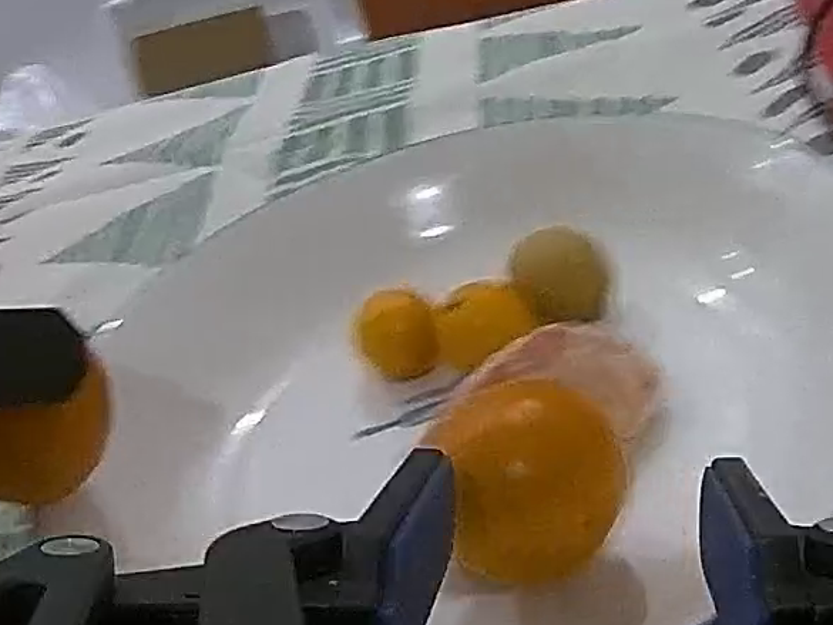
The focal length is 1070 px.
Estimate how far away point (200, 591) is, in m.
0.084
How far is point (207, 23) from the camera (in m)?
1.681
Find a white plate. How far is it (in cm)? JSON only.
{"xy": [771, 281], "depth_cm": 25.1}
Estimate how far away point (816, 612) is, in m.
0.091
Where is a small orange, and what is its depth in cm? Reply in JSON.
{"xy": [533, 449], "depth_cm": 16.8}
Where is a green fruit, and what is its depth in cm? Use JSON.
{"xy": [557, 268], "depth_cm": 26.9}
